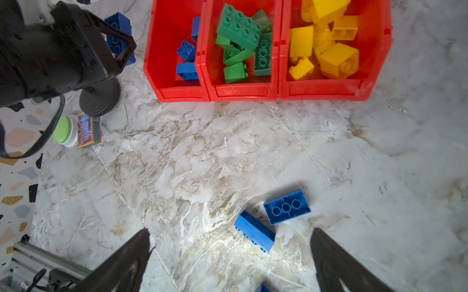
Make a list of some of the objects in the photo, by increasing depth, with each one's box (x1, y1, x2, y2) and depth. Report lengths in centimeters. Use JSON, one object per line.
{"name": "red plastic bin", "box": [279, 0, 393, 101], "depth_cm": 20.2}
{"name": "yellow toy brick", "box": [319, 43, 359, 79], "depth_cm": 22.5}
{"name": "yellow toy brick", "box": [332, 16, 358, 40], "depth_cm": 24.1}
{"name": "green toy brick", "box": [216, 4, 262, 51], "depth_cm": 24.3}
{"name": "yellow toy brick", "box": [289, 58, 314, 81], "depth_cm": 25.0}
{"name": "yellow toy brick", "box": [289, 26, 314, 64], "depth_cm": 25.2}
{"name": "red plastic bin", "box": [197, 0, 283, 101], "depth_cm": 26.2}
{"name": "yellow toy brick", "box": [313, 24, 336, 59], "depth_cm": 26.5}
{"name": "green toy brick", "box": [254, 33, 273, 76], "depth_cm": 28.6}
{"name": "green toy brick", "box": [251, 9, 273, 34], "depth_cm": 30.1}
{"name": "green toy brick", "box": [224, 62, 248, 84], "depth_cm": 30.7}
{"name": "red plastic bin", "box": [143, 0, 210, 102], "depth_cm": 34.8}

